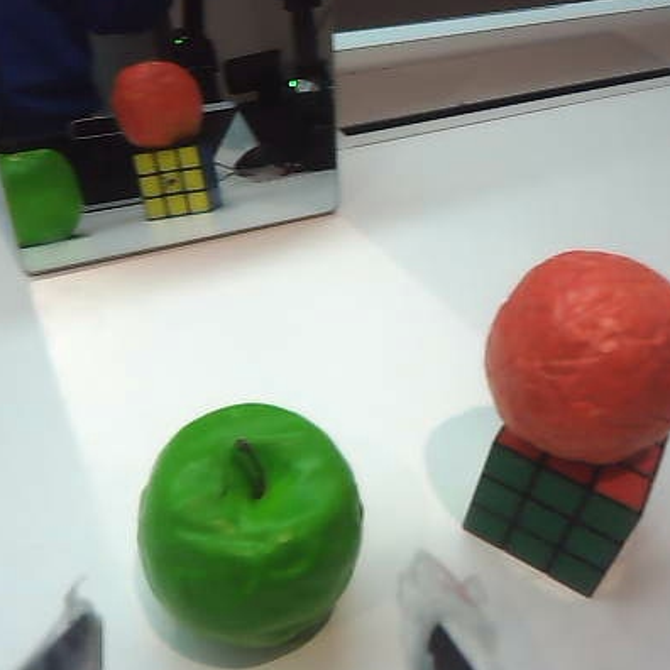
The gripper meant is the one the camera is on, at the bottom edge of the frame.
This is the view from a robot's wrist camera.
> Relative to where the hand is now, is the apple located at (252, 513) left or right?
Easy: left.
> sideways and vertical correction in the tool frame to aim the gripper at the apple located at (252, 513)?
To line the gripper up with the apple located at (252, 513) in its own frame, it should move 1.7 centimetres left and 9.1 centimetres down.
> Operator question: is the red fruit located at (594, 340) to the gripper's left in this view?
No.
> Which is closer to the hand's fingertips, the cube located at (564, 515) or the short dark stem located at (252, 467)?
The short dark stem — that one's closer.
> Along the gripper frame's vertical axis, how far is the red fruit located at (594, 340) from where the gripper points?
The TCP, moving up or down in the gripper frame to center on the red fruit located at (594, 340), needs to go 4.0 centimetres down.
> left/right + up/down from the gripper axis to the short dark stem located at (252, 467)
Move the gripper 1.8 centimetres left and 8.5 centimetres down.
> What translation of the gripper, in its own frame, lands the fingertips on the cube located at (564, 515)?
Measured from the fingertips in the gripper's own frame, the cube located at (564, 515) lies 9.7 centimetres right, 12.2 centimetres down and 16.1 centimetres forward.
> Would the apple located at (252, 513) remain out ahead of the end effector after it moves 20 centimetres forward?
No.
